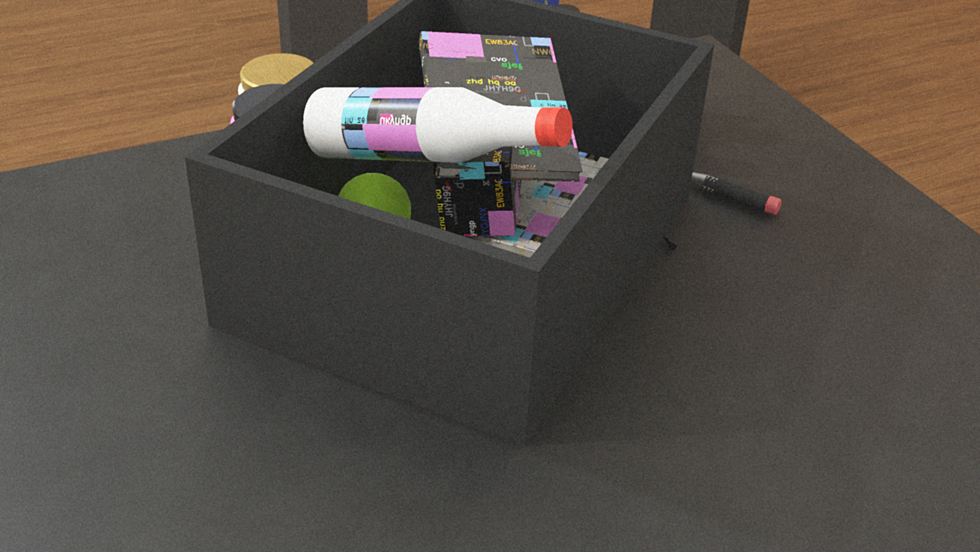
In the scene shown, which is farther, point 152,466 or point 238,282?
point 238,282

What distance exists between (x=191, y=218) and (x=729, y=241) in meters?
0.522

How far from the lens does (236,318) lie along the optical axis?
98.1 centimetres

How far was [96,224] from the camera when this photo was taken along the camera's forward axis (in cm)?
111.6

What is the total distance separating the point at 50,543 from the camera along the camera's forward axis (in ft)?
2.671

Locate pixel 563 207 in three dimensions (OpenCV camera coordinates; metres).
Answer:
(0.066, -0.062, 1.050)

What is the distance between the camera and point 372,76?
3.645 feet

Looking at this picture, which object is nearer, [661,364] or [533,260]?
[533,260]

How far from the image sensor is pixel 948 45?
316.9 centimetres

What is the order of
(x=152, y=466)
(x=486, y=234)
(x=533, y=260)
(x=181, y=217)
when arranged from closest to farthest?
(x=533, y=260) → (x=152, y=466) → (x=486, y=234) → (x=181, y=217)

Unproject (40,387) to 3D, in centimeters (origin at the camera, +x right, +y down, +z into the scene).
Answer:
(-36.1, 8.9, 93.7)

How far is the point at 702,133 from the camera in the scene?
1.296 metres

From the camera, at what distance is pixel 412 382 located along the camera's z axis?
0.924m

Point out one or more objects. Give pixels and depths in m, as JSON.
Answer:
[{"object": "bottle", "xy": [424, 124], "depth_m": 0.921}]

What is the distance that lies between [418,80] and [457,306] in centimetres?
41.8

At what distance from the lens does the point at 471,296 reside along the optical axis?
84.4 centimetres

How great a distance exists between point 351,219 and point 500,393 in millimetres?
173

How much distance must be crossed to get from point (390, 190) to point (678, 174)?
27.8cm
